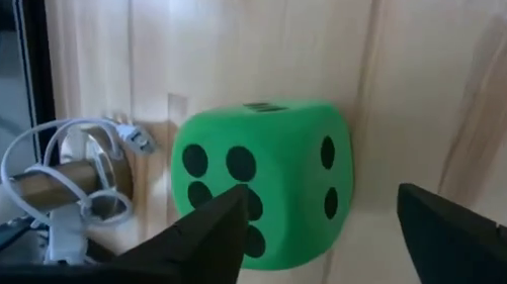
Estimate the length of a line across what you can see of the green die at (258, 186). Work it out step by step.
True span ≈ 10.1 cm
Endpoints: (173, 192), (352, 180)
Span in pixels = √((352 − 173)² + (192 − 180)²) = 179 px
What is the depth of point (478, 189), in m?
0.177
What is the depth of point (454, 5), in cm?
16.5
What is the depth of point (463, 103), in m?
0.172
